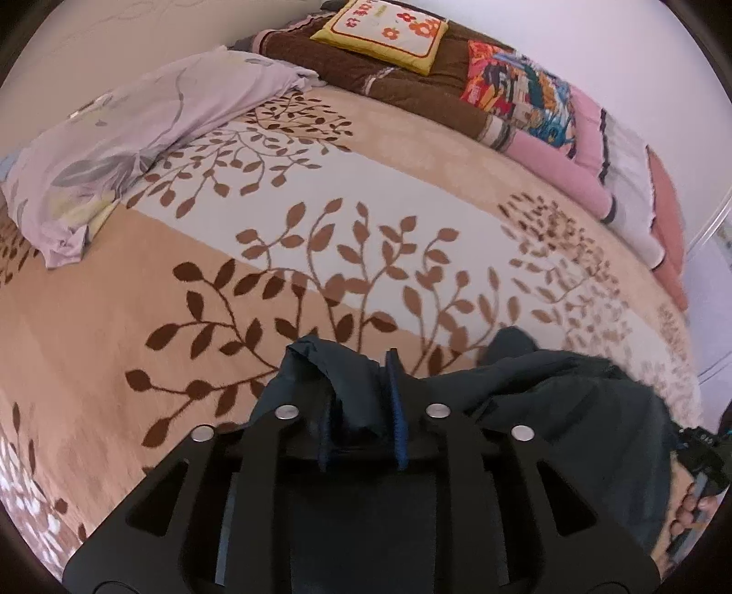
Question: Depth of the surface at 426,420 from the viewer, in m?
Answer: ~0.078 metres

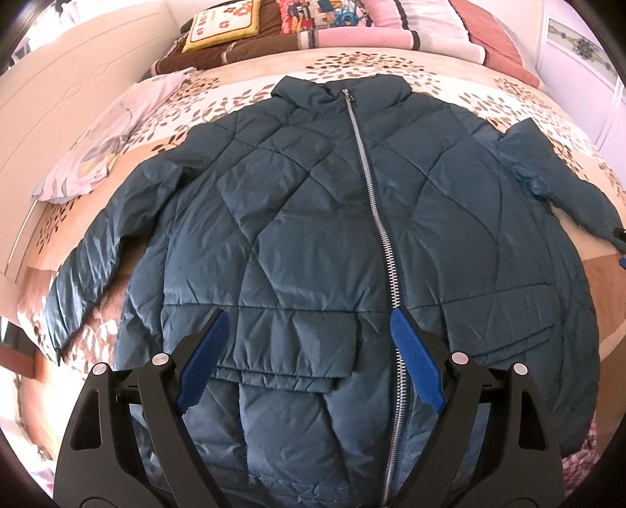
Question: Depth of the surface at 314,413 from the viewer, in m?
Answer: ~0.133 metres

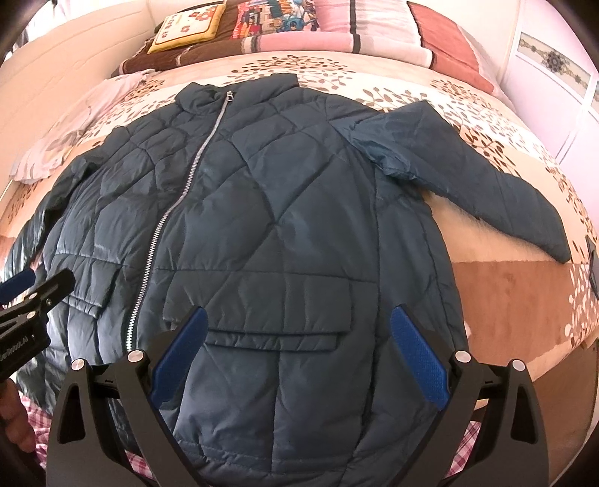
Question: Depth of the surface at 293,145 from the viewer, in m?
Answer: ~0.256 metres

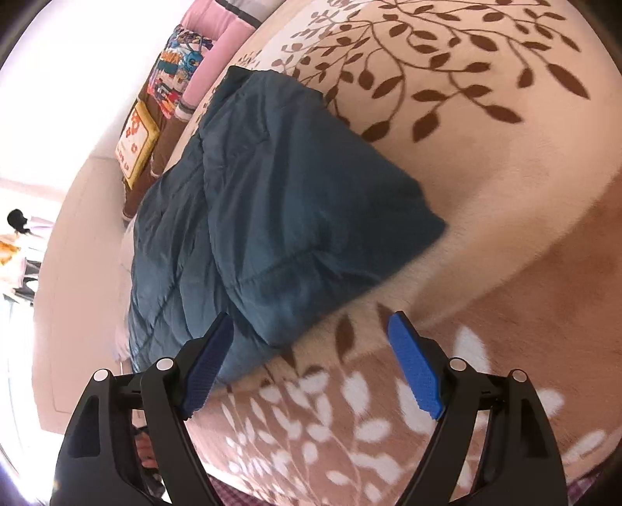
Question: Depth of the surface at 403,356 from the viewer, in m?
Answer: ~0.090 metres

